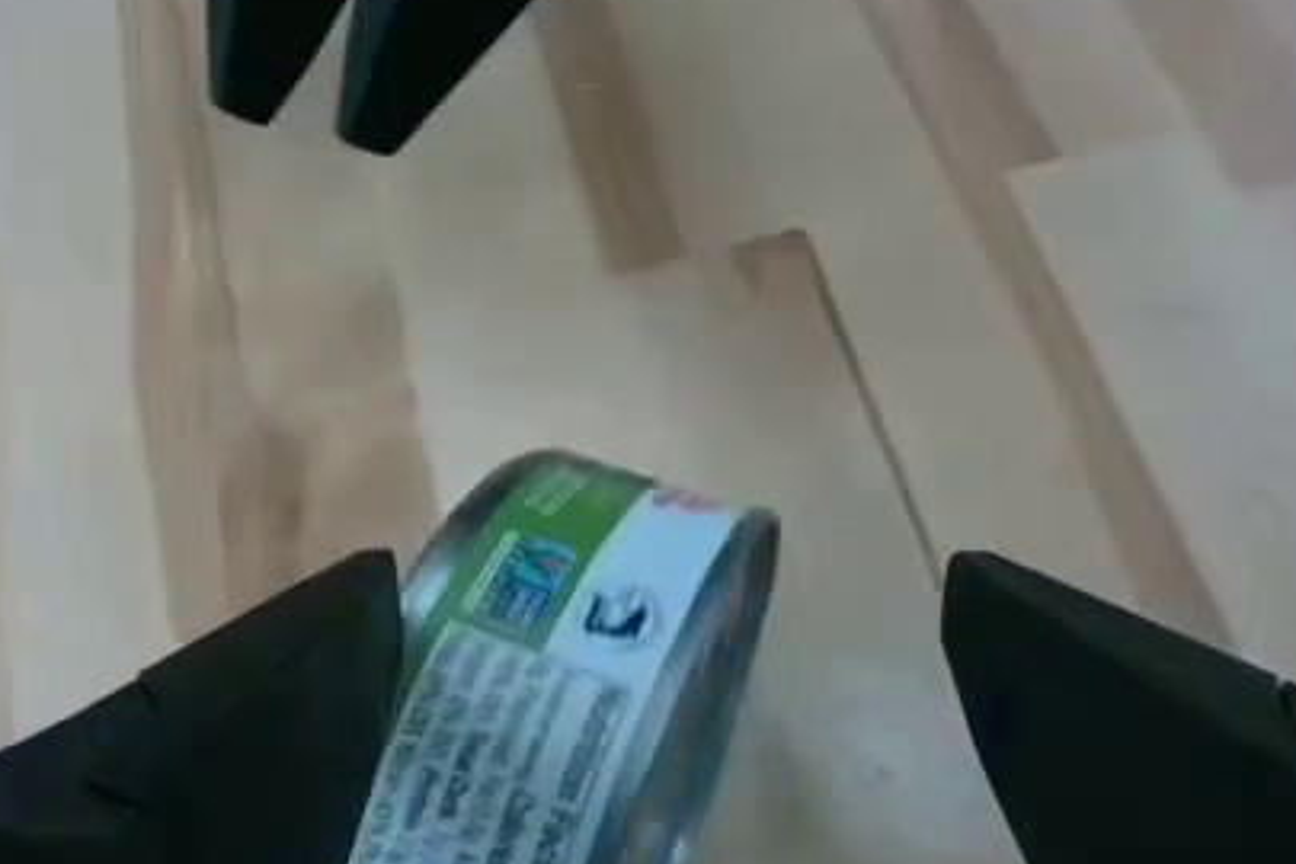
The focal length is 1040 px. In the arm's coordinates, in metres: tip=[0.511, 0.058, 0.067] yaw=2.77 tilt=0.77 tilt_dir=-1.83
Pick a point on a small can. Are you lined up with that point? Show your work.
Small can: pixel (561, 689)
Spot straight below the gripper: (681, 596)
Error right in the picture ≈ -0.012 m
Error up in the picture ≈ -0.010 m
Picture right, in the arm's axes = (cos(yaw), sin(yaw)) = (cos(2.77), sin(2.77)) = (-0.932, 0.363)
Picture up, in the arm's axes = (-sin(yaw), cos(yaw)) = (-0.363, -0.932)
Move = error right × picture right + error up × picture up = -0.012 × (-0.932, 0.363) + (-0.010) × (-0.363, -0.932) = (0.015, 0.005) m
Goal = tip + move = (0.511, 0.058) + (0.015, 0.005) = (0.526, 0.063) m
Length of the move = √(0.015² + 0.005²) = 0.016 m
Lined up (within 0.02 m)? 0.016 < 0.02, so yes
